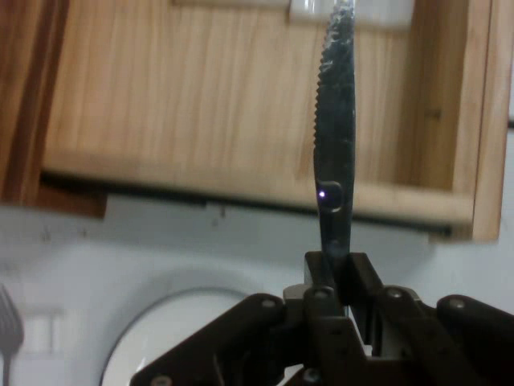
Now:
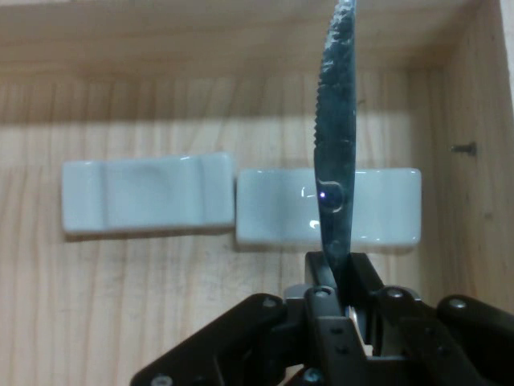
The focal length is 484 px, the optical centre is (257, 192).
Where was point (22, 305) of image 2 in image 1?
[138, 49]
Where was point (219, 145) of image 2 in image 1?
out of view
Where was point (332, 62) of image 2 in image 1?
moved
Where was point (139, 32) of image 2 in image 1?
out of view
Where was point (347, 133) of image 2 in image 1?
moved
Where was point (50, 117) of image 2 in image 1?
out of view
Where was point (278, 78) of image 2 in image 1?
out of view
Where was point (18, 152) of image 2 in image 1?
out of view
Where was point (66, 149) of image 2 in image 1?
out of view
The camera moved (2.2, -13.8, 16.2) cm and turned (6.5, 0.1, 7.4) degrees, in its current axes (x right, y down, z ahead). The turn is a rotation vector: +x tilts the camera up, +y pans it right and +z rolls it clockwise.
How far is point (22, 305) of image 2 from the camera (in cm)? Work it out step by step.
Match in image 1: (138, 49)
Lens distortion: small
Corrected for the turn = (138, 49) rotated by (-6.5, -0.1, -7.4) degrees = (127, 123)
Disparity in y = 123 − 305 = -182 px
Pixels from centre = 123 − 192 = -69 px
Depth = (focal length × move down − pixels from centre × move ahead) ÷ disparity = (484 × (-13.8) − (-69) × 16.2) ÷ (-182) = (-6679.2 − (-1117.8)) ÷ (-182) = -5561.4 ÷ (-182) = 30.6 cm
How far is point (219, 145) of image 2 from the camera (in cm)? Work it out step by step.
Match in image 1: out of view, so can't triangulate
Depth by eye ≈ 31.8 cm
